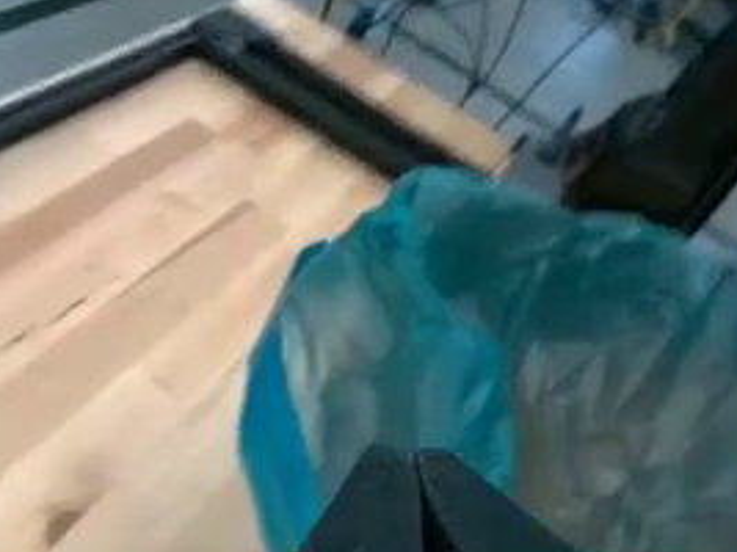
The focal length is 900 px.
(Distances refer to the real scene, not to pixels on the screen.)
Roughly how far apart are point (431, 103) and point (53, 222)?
45.1cm

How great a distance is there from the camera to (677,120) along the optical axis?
2.091ft

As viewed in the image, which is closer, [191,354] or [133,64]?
[191,354]

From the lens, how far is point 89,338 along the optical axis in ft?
1.762

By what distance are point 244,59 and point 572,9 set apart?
2.804m

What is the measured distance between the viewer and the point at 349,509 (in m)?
0.084

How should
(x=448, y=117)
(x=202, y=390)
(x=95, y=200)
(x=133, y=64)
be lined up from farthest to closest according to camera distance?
(x=448, y=117) > (x=133, y=64) > (x=95, y=200) > (x=202, y=390)

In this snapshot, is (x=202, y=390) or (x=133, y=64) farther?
(x=133, y=64)

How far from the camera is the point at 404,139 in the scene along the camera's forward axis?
0.829 meters

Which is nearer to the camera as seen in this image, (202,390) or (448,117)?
(202,390)

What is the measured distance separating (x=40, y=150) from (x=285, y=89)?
0.246m

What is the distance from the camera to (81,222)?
60.8cm

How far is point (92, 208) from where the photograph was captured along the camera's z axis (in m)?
0.622

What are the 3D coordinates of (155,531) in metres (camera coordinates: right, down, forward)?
(-0.113, 0.135, 0.461)

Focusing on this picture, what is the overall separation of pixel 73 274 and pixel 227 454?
160 mm

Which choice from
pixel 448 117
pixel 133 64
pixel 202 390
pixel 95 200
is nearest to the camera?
pixel 202 390

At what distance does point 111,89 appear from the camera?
2.376 feet

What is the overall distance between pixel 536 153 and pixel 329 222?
259 mm

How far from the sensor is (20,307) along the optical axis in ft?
1.752

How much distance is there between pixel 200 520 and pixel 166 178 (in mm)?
293

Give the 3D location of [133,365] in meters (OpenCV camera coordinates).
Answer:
(-0.143, 0.055, 0.536)

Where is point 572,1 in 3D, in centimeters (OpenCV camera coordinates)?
(75.5, -101.6, 342.8)

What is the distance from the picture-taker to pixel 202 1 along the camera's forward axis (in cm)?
270.1
